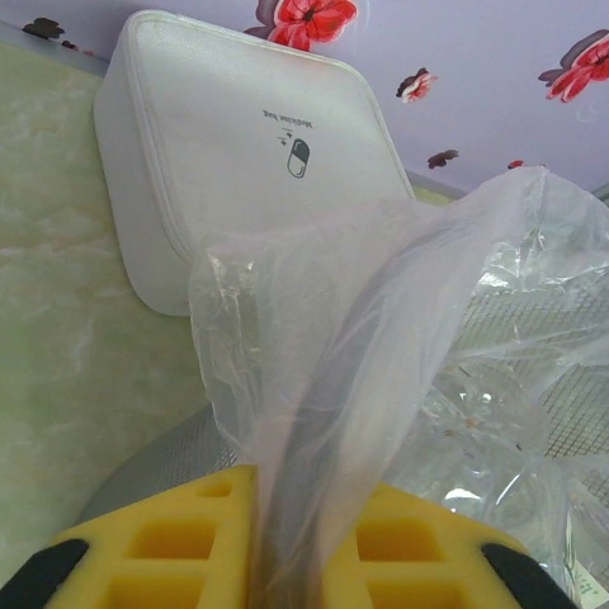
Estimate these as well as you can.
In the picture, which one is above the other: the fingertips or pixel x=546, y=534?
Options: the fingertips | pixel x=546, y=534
the fingertips
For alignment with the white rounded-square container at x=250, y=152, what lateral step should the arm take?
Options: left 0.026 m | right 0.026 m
left 0.026 m
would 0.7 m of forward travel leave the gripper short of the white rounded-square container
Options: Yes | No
No
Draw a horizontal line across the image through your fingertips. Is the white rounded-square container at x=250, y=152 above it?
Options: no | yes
yes
